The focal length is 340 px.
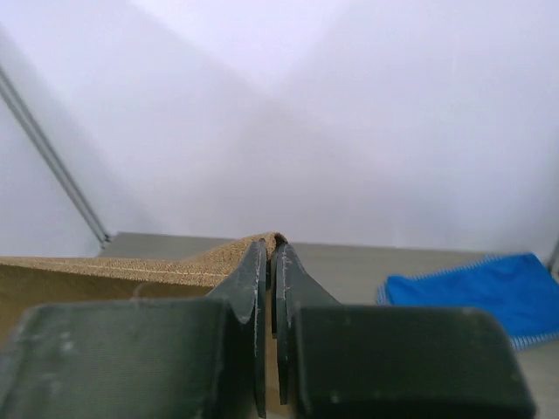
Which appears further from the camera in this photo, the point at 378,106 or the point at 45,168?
the point at 45,168

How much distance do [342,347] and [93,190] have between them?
3.550 ft

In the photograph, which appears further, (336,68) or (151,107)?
(151,107)

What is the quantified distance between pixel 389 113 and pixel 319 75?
14.3 centimetres

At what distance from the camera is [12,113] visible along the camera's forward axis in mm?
815

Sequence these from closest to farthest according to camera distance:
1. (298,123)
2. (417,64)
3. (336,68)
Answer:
(417,64), (336,68), (298,123)

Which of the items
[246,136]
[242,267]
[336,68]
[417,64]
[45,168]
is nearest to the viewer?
[242,267]

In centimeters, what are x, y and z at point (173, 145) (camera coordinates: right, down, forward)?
(-24.8, -14.7, 78.9)

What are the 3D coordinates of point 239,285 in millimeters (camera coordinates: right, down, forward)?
(-11, 21, 92)

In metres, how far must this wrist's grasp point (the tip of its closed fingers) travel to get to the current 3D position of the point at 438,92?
0.539

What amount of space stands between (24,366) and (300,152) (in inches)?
27.50

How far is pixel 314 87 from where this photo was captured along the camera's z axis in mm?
618

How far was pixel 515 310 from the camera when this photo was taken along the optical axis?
59.1 cm

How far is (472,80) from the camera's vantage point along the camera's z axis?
542mm

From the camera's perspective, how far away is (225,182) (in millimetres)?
822

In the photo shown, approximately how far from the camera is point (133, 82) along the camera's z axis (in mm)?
709

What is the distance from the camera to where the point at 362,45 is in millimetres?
552

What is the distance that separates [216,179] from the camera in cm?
82.1

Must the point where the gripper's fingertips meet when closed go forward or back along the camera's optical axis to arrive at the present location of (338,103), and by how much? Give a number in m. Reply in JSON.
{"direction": "forward", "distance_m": 0.476}

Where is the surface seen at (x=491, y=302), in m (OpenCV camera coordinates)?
(0.381, 0.169, 0.613)

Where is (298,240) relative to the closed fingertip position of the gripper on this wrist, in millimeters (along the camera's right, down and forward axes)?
(47, 63, 730)

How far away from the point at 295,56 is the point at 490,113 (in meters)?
0.342

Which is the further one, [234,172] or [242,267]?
[234,172]

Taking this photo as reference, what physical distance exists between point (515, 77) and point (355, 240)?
17.81 inches

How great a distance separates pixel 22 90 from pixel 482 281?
1.088 m

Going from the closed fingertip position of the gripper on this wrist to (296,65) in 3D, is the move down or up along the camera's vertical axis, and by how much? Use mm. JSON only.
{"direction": "up", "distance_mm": 271}

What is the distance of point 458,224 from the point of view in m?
0.722
